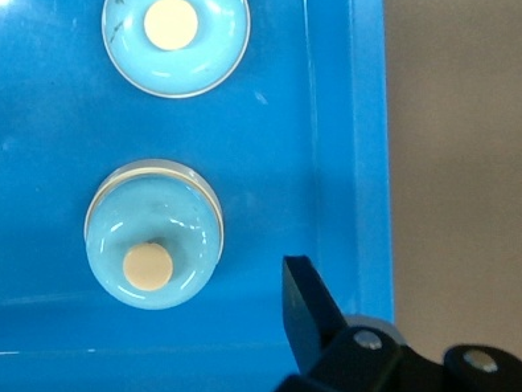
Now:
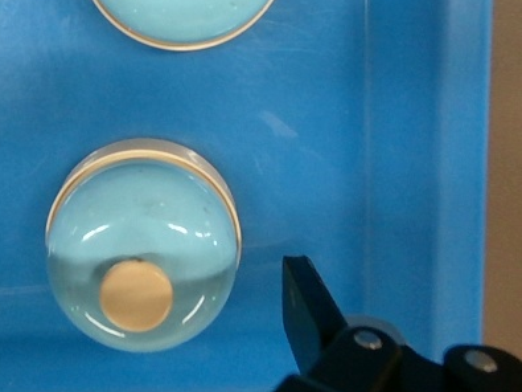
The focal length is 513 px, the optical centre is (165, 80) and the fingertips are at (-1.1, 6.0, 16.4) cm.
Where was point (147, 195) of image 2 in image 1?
[154, 199]
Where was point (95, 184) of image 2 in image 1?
[118, 192]
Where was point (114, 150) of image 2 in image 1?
[131, 167]
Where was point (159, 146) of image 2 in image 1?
[163, 164]
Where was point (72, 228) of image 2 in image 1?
[103, 223]
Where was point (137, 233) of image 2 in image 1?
[148, 225]
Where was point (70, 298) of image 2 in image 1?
[104, 273]
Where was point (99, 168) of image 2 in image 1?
[121, 181]
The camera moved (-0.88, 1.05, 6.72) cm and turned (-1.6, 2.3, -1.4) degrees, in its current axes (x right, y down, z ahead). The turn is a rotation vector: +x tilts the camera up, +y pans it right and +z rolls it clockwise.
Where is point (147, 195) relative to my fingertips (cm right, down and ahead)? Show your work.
Match in image 1: (154, 199)
Lens distortion: small
With the camera's turn undone = (154, 199) rotated by (1.6, -2.3, 1.4) degrees = (131, 184)
Parallax in x = 131 - 147 = -16 px
Pixels from centre = 131 - 165 = -34 px
Depth = (focal length * move right - pixels from centre * move ahead) / parallax = (513 * (-0.88) - (-34) * 6.72) / (-16) = (-451.44 - (-228.48)) / (-16) = -222.96 / (-16) = 13.9 cm
Right of the camera = (x - centre x) * depth / focal length = (147 - 165) * 13.9 / 513 = -0.5 cm
Down from the camera = (y - centre y) * depth / focal length = (195 - 80) * 13.9 / 513 = 3.1 cm
From the fingertips = (right, down, depth) - fingertips = (-0.5, 3.1, 13.9) - (-1.1, 6.0, 16.4) = (0.6, -2.9, -2.5) cm
If I closed now, would that point be between the fingertips? no
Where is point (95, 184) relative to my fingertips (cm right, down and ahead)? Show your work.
Match in image 1: (118, 192)
Lens distortion: small
With the camera's turn undone = (118, 192) rotated by (1.6, -2.3, 1.4) degrees = (95, 176)
Parallax in y = 176 - 184 = -8 px, too small to triangulate
Depth: about 15.0 cm
Right of the camera = (x - centre x) * depth / focal length = (95 - 165) * 15.0 / 513 = -2.0 cm
Down from the camera = (y - centre y) * depth / focal length = (184 - 80) * 15.0 / 513 = 3.0 cm
From the fingertips = (right, down, depth) - fingertips = (-2.0, 3.0, 15.0) - (-1.1, 6.0, 16.4) = (-0.9, -3.0, -1.4) cm
If I closed now, would that point be between the fingertips? no
